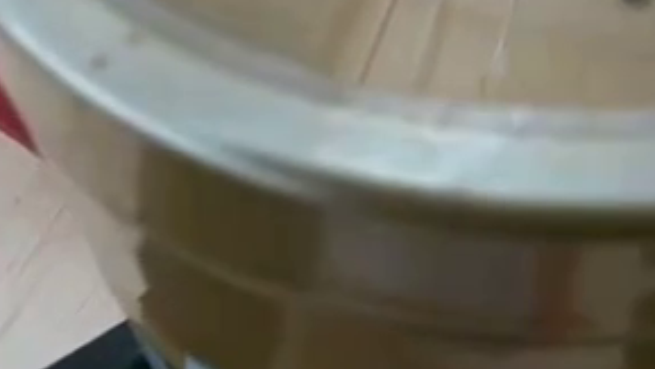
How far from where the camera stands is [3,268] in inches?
5.77

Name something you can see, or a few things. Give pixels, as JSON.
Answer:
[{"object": "round jar", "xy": [513, 243]}]

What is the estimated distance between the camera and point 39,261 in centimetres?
14.7

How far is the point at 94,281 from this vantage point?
0.145 metres

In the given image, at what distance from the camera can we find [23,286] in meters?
0.144
